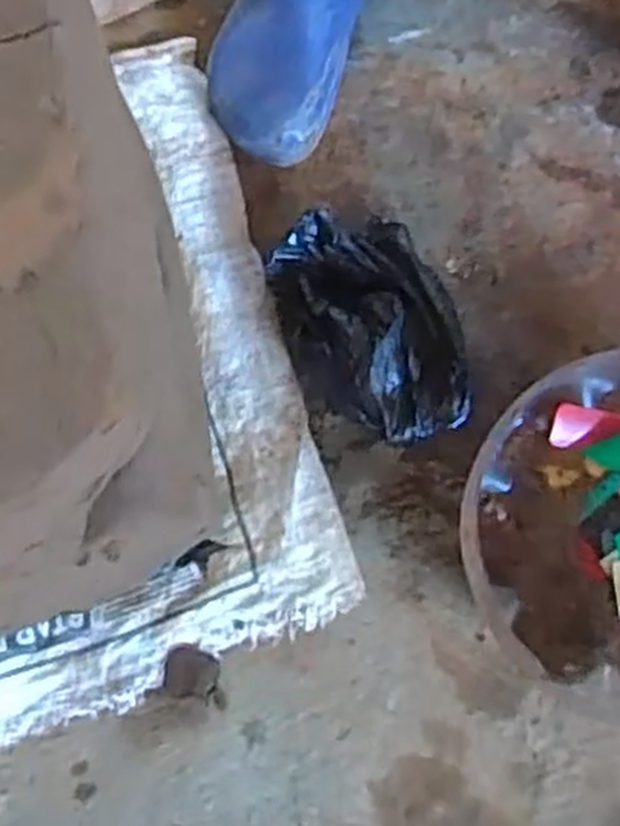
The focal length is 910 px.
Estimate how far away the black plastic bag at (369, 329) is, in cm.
72.4
